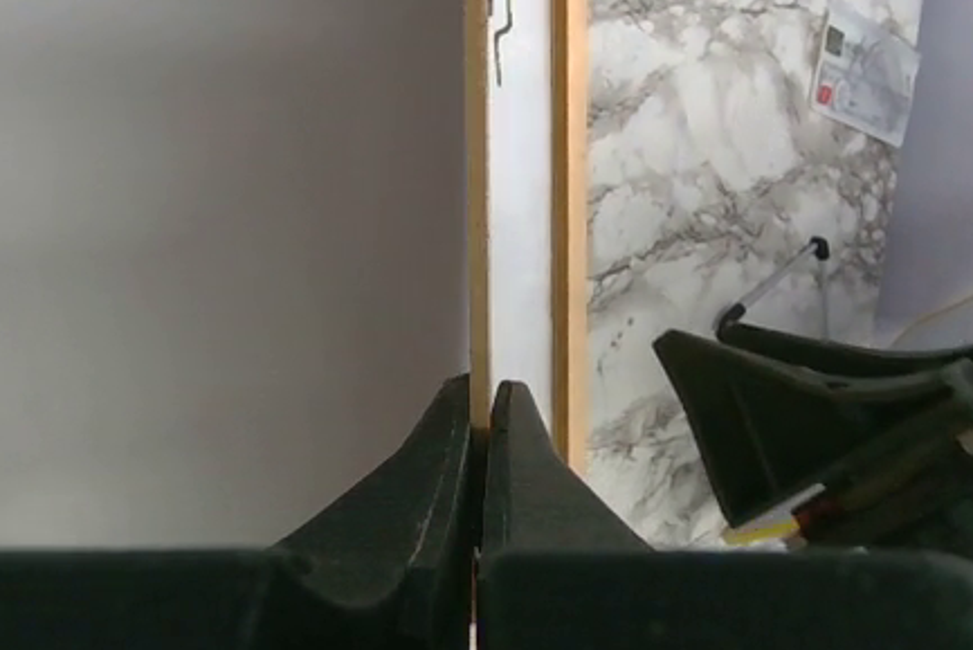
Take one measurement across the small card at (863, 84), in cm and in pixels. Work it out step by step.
Actual span ≈ 8.4 cm
Opposite edges: (855, 126), (877, 23)
Span in pixels = √((877 − 855)² + (126 − 23)²) = 105 px
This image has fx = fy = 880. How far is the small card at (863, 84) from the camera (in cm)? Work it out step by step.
Depth = focal length × actual span ÷ span in pixels = 880 × 8.4 ÷ 105 = 70.4 cm
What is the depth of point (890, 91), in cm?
74.2
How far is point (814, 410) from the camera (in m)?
0.310
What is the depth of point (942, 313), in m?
0.795
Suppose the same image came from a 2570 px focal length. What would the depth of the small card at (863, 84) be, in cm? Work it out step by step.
Depth = focal length × actual span ÷ span in pixels = 2570 × 8.4 ÷ 105 = 205.6 cm
